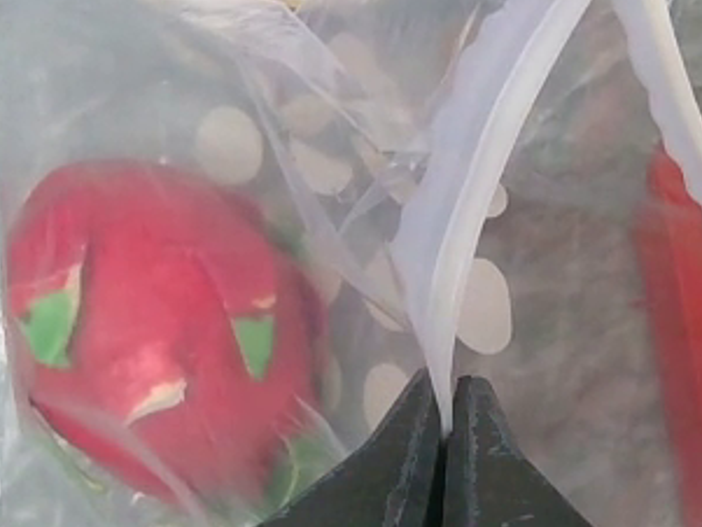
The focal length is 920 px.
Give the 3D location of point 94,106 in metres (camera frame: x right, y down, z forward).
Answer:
(-0.094, -0.059, 0.361)

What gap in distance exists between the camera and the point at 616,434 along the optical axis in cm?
36.5

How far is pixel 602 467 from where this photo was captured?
0.363 metres

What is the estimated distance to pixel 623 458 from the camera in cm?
36.3

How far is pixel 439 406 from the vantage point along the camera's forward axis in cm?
12.4

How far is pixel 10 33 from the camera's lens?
1.225 ft

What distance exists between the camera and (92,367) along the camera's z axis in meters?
0.266

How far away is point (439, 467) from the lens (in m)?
0.105

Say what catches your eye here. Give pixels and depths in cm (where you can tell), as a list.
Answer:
- bag (337, 166)
- pink-red dragon fruit (152, 332): 26.5 cm

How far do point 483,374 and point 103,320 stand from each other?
161mm

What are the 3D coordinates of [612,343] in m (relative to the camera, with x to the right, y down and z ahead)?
(0.109, 0.034, 0.371)

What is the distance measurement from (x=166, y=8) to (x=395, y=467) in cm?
30.9

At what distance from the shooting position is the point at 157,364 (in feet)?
0.864
